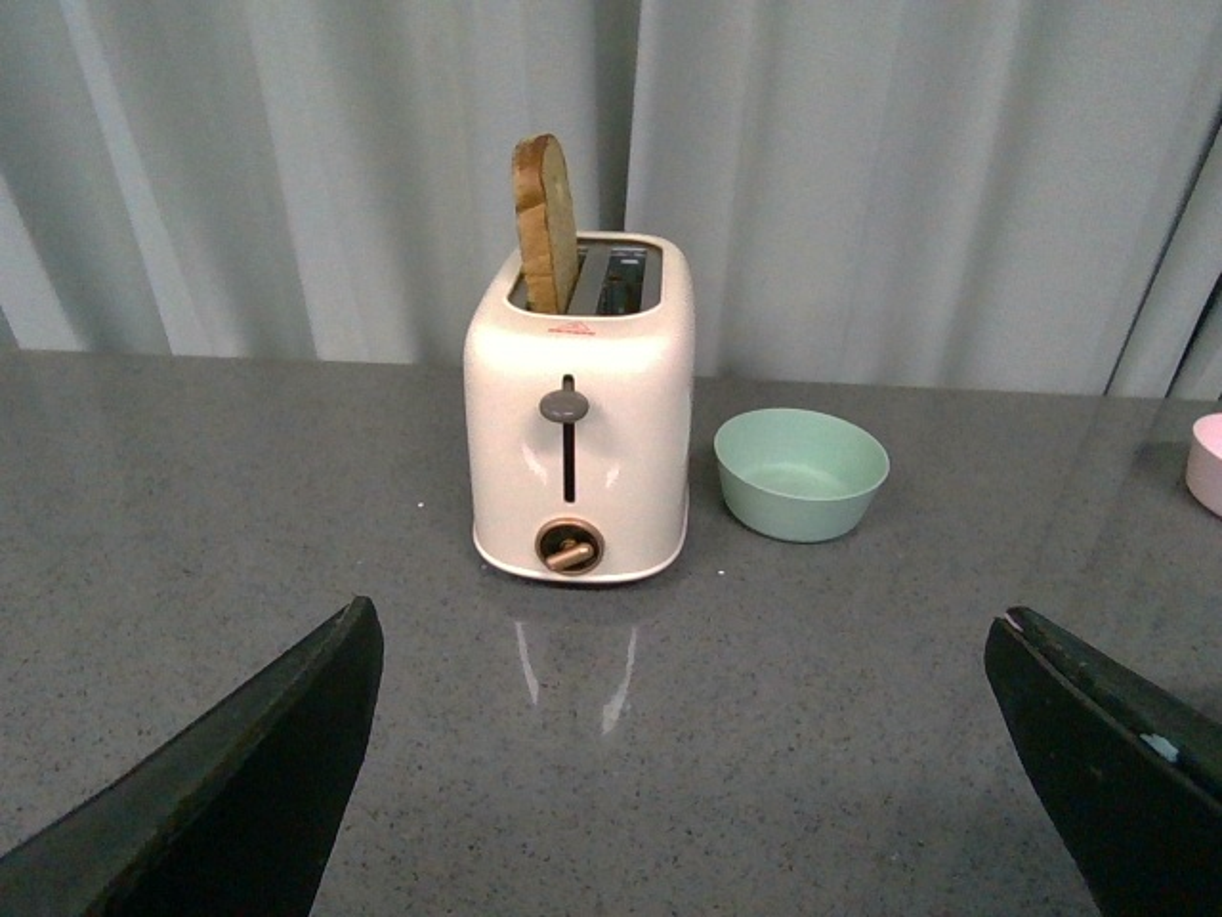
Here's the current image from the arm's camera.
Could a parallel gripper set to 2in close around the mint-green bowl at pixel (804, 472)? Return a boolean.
False
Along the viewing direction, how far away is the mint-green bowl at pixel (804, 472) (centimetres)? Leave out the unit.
57.0
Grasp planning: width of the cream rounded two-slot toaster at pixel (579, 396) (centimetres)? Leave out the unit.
12.0
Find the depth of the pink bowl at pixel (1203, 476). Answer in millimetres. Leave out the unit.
561
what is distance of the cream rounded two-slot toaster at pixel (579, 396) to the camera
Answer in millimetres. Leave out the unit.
374
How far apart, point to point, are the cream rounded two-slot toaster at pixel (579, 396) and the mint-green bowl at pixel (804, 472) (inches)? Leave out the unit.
10.1
